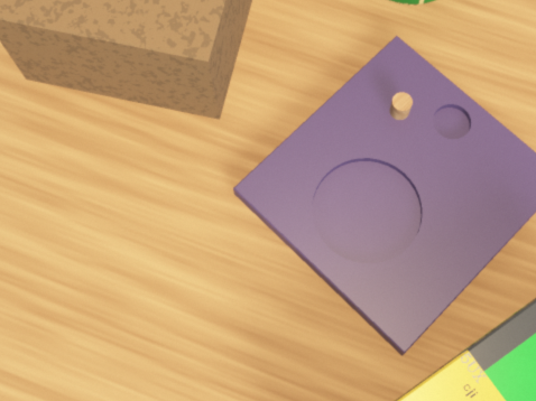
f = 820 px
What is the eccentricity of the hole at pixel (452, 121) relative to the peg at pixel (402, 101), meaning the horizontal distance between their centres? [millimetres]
23 mm
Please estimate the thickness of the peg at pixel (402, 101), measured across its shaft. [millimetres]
8 mm
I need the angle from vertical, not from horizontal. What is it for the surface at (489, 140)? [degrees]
90°
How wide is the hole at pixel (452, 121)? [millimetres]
16 mm
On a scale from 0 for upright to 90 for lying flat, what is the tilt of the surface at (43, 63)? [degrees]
0°
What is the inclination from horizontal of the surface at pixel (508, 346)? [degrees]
0°
